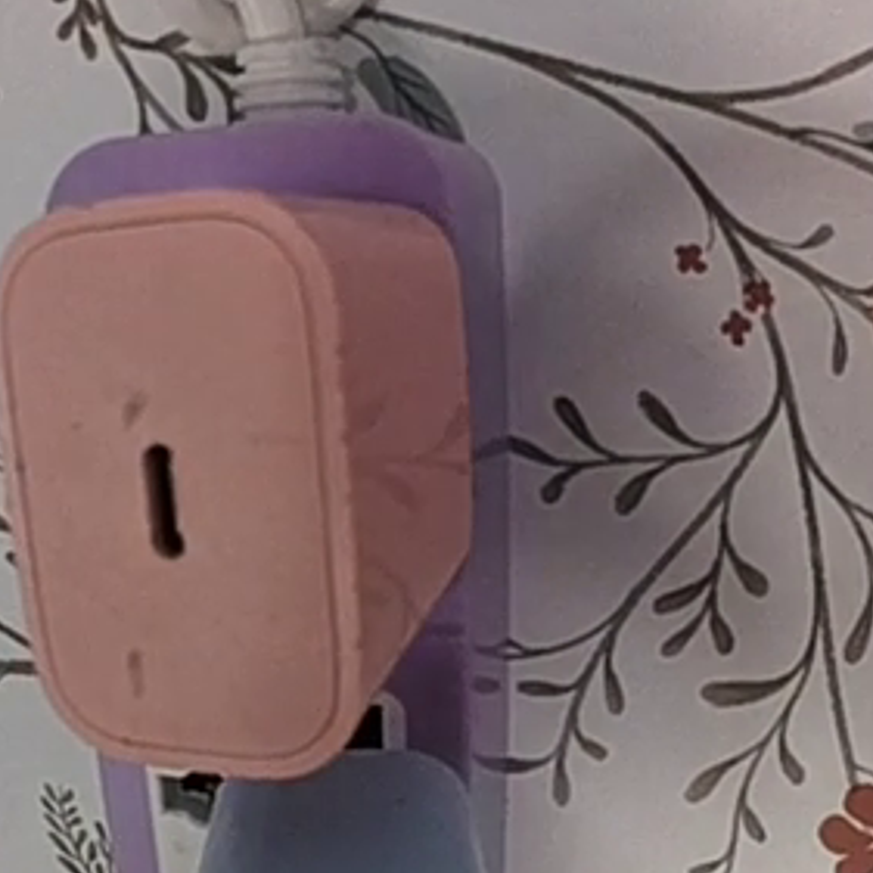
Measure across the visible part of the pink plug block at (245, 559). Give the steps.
True size ≈ 4.2 cm
Endpoints: (218, 194), (261, 776)
Size in the image = √((261 − 218)² + (776 − 194)²) = 584 px
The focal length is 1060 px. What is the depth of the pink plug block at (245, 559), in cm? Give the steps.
Depth = focal length × true size ÷ size in the image = 1060 × 4.2 ÷ 584 = 7.6 cm
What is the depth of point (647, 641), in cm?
13.9
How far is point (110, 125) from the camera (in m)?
0.14
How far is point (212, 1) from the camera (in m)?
0.12
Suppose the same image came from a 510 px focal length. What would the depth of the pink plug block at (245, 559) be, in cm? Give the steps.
Depth = focal length × true size ÷ size in the image = 510 × 4.2 ÷ 584 = 3.7 cm
